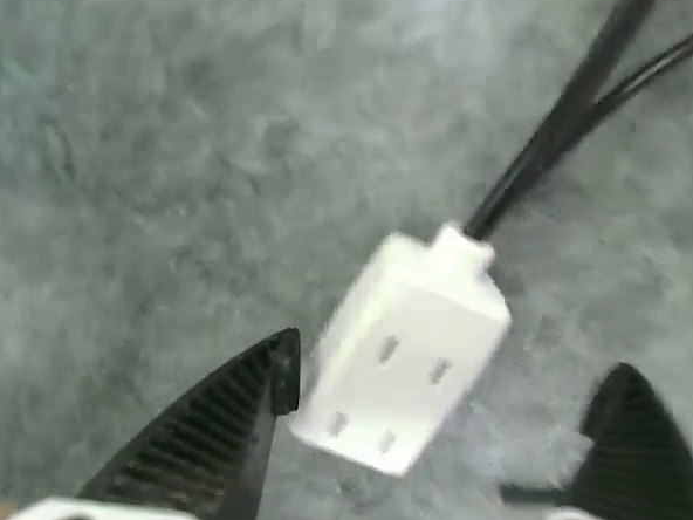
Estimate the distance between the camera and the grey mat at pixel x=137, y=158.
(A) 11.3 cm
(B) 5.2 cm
A
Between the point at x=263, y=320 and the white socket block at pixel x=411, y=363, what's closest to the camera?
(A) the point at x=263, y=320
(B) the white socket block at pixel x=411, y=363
B
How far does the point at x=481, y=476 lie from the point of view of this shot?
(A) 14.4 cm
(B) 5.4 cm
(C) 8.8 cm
A
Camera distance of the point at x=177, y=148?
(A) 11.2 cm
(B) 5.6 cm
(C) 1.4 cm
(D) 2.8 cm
A
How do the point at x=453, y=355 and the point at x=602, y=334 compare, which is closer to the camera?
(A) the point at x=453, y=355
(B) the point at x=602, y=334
A
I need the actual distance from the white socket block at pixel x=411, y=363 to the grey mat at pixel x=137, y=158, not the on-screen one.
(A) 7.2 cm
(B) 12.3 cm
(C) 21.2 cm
A
